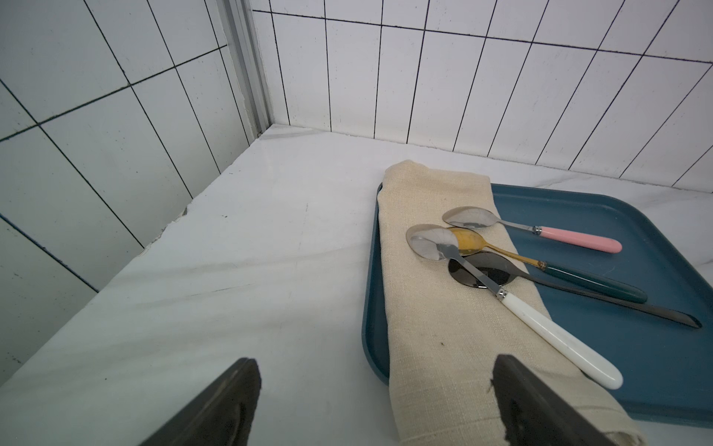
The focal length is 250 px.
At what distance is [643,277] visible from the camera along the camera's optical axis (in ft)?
0.81

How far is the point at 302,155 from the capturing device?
1.237 ft

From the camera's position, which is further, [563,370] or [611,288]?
[611,288]

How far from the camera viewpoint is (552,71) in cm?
34.6

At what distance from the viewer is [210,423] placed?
69 millimetres

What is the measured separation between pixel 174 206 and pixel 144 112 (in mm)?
114

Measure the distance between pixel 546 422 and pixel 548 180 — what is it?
1.337 ft

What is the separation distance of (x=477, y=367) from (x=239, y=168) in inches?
13.21

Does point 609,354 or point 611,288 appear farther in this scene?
point 611,288

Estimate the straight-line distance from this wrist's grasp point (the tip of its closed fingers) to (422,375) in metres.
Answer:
0.08

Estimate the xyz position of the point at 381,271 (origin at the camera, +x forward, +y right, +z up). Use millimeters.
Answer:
(233, 12, -42)

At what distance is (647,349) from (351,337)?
0.23 m

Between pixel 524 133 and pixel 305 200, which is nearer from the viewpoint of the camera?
pixel 305 200

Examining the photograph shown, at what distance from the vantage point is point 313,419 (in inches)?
6.04

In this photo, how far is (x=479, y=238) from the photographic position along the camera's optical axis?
0.832 ft

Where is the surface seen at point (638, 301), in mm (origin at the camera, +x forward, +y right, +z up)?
(224, 242, -65)

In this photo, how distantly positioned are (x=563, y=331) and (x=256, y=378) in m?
0.21

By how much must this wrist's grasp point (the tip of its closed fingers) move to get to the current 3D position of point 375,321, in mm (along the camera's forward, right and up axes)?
(105, 5, -23)

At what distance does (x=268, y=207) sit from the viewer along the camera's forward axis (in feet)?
0.94

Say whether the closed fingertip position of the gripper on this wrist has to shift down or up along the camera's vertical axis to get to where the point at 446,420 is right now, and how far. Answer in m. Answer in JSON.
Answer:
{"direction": "down", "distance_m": 0.054}

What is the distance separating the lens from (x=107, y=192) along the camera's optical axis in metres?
0.28

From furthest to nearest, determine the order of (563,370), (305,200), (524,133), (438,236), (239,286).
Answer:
1. (524,133)
2. (305,200)
3. (438,236)
4. (239,286)
5. (563,370)

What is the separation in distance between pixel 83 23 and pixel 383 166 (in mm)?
350

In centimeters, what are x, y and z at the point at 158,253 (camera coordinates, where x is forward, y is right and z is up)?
(23.8, -20.0, -2.6)

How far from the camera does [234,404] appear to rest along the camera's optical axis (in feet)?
0.26

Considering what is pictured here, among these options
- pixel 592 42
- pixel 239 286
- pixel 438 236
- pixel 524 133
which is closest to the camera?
pixel 239 286

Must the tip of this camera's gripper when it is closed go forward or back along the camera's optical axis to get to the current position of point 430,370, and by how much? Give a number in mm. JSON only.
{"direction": "forward", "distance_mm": 64}
